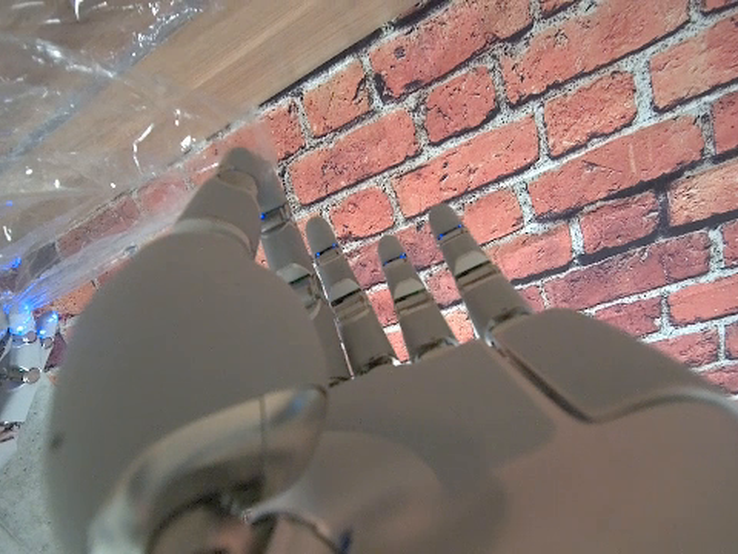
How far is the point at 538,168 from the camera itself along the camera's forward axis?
458 millimetres

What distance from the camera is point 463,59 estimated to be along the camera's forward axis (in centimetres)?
42.2

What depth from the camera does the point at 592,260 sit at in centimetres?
49.3

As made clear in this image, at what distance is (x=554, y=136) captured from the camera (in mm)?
442

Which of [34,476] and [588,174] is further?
[34,476]

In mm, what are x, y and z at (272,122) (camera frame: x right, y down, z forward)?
(-132, -192, 454)

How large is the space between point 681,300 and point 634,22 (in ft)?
1.07

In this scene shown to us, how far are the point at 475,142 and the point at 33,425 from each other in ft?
3.28

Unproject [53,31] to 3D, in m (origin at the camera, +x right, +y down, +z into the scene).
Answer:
(-0.145, -0.103, 0.143)

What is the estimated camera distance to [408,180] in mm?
468

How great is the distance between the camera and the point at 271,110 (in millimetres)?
450

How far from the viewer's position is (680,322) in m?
0.52

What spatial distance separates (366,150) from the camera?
0.46 m

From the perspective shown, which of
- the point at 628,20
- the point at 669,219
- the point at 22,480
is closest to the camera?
the point at 628,20

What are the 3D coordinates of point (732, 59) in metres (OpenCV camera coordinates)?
(0.379, -0.210, 0.414)

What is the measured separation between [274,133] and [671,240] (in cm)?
52.5

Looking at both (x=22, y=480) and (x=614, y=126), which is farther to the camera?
(x=22, y=480)

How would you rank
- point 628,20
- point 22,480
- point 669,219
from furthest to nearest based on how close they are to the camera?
point 22,480
point 669,219
point 628,20

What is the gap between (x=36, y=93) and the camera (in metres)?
0.17

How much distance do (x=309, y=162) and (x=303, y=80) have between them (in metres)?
0.09

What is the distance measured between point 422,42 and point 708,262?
0.44 metres

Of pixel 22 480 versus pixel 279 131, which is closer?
pixel 279 131

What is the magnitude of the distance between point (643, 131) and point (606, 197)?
73mm
